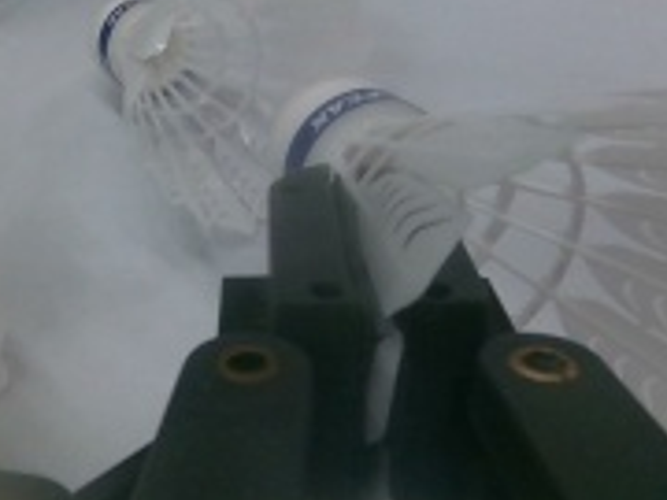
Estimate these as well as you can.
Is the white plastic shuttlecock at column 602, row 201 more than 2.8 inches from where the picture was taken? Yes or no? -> yes
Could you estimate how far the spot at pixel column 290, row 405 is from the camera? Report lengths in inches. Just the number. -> 2.6
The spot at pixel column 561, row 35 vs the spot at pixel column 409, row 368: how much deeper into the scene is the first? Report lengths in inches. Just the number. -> 5.3
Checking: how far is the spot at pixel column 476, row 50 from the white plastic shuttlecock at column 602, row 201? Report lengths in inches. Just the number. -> 4.0
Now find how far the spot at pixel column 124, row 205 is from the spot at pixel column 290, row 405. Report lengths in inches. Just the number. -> 5.8
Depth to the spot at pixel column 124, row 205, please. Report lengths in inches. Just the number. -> 8.0
